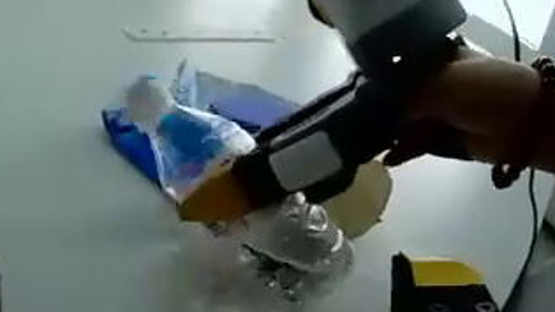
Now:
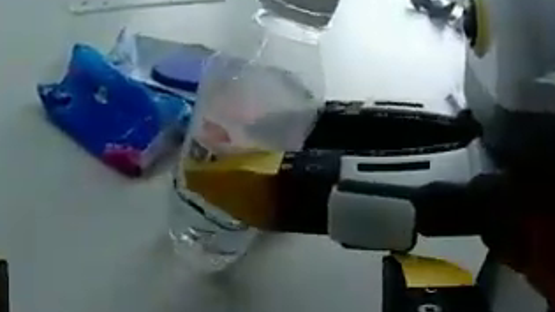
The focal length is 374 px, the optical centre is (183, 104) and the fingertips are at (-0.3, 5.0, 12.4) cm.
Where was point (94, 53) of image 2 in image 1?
[157, 85]
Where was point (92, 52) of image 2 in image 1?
[156, 83]
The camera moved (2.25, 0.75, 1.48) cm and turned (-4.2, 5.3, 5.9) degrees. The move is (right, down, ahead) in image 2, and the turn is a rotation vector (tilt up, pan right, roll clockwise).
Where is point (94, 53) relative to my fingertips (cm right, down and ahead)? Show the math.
In image 1: (157, 85)
Lens distortion: too large to triangulate
Estimated depth ≈ 32.9 cm
Right of the camera ≈ -8.1 cm
Down from the camera ≈ -4.6 cm
Offset = (right, down, depth) − fingertips = (-8.1, -4.6, 32.9) − (-0.3, 5.0, 12.4) = (-7.8, -9.6, 20.5) cm
Between the fingers? no
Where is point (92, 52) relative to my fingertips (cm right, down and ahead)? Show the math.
In image 1: (156, 83)
Lens distortion: too large to triangulate
Estimated depth ≈ 32.9 cm
Right of the camera ≈ -8.3 cm
Down from the camera ≈ -4.8 cm
Offset = (right, down, depth) − fingertips = (-8.3, -4.8, 32.9) − (-0.3, 5.0, 12.4) = (-8.0, -9.8, 20.5) cm
Between the fingers? no
